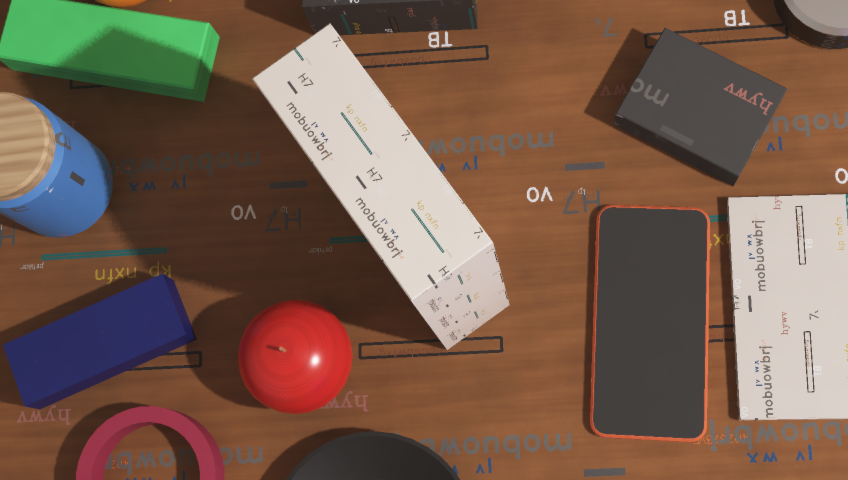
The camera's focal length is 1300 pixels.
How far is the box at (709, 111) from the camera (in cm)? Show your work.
True size ≈ 9.3 cm
Edges: (638, 74), (759, 137)
Size in pixels = √((759 - 638)² + (137 - 74)²) = 136 px
Distance from the camera = focal length × true size / size in pixels = 1300 × 9.3 / 136 = 88.9 cm
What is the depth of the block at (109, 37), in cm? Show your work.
True size ≈ 5.6 cm
Edges: (102, 84), (114, 8)
Size in pixels = √((114 - 102)² + (84 - 8)²) = 77 px
Distance from the camera = focal length × true size / size in pixels = 1300 × 5.6 / 77 = 94.5 cm
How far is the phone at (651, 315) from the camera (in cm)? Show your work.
True size ≈ 15.9 cm
Edges: (647, 439), (655, 206)
Size in pixels = √((655 - 647)² + (439 - 206)²) = 233 px
Distance from the camera = focal length × true size / size in pixels = 1300 × 15.9 / 233 = 88.7 cm
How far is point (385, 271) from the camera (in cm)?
91.4
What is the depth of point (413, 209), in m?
0.694
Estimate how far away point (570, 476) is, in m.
0.872
